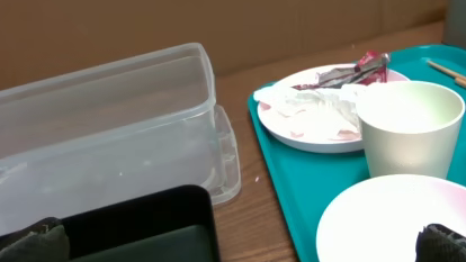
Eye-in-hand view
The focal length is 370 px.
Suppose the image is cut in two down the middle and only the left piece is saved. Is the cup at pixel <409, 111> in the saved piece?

no

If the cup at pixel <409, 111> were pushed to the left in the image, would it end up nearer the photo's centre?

yes

